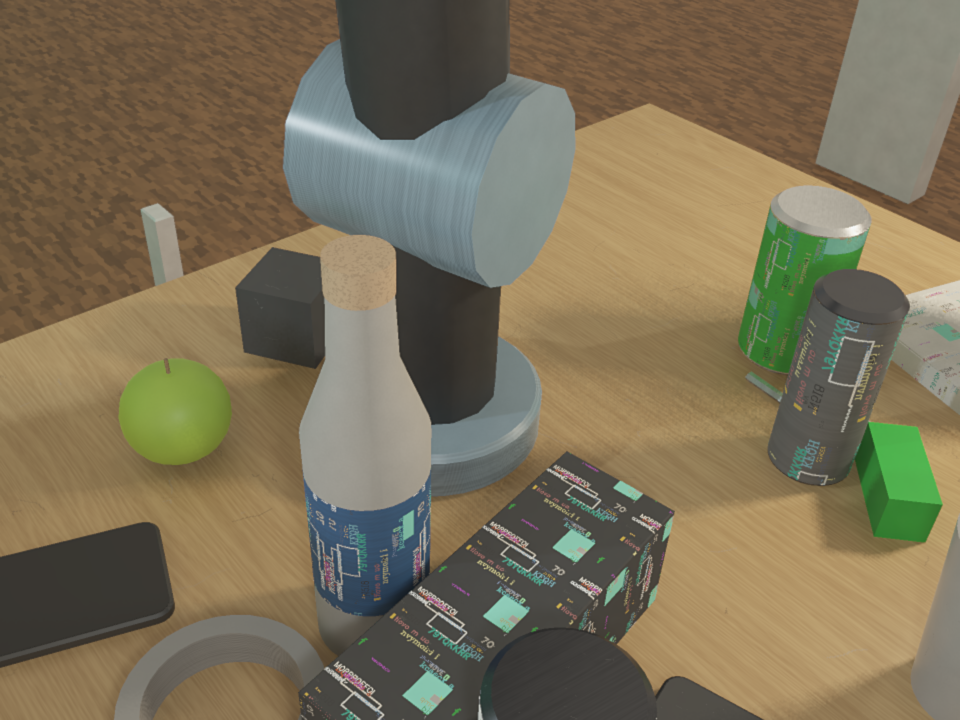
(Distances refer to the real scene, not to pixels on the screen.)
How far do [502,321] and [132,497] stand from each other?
0.30 m

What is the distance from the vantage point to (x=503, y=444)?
2.003ft

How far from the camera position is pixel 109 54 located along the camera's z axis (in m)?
3.46

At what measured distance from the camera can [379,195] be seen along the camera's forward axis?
1.681 feet

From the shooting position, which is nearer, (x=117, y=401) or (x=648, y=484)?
(x=648, y=484)

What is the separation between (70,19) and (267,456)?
360.0cm

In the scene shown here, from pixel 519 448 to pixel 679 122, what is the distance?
0.56 m

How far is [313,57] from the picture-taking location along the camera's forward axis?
137.91 inches

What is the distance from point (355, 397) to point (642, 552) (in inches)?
6.82

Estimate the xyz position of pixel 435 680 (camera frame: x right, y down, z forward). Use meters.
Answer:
(-0.019, 0.137, 0.432)

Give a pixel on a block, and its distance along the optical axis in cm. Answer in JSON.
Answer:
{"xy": [283, 308], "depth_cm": 68.7}

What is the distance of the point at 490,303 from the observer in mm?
585

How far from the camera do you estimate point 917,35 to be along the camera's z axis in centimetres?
261.7

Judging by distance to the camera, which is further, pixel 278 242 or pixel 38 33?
pixel 38 33

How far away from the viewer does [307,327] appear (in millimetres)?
691

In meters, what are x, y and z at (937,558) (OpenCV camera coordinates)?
(0.270, 0.117, 0.594)

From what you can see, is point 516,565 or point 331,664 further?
point 516,565

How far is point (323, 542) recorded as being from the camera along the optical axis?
0.47 meters
